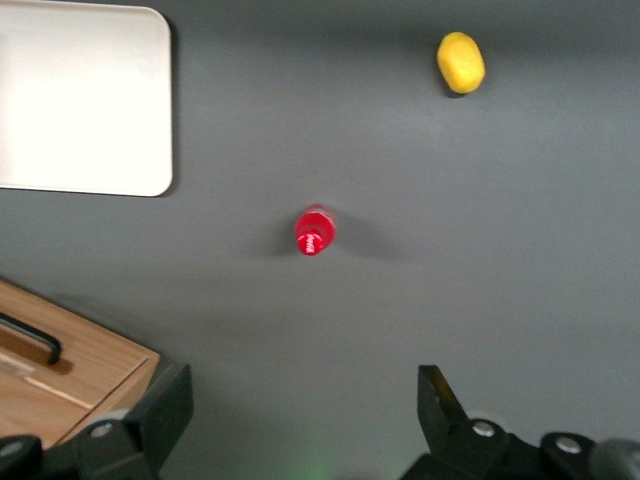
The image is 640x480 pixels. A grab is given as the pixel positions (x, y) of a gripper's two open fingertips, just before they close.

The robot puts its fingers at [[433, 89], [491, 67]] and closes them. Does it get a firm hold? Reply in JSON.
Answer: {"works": true}

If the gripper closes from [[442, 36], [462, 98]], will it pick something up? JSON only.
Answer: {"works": true}

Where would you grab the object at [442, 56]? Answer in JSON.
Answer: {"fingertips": [[433, 79], [481, 49]]}

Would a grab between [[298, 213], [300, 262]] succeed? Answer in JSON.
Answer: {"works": true}

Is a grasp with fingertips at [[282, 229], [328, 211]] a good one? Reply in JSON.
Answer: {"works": false, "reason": "slips"}

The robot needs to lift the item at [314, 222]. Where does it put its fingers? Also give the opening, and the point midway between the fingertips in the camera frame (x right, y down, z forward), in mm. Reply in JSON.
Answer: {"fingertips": [[281, 238], [343, 229]], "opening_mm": 73, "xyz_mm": [-14, -7, 449]}

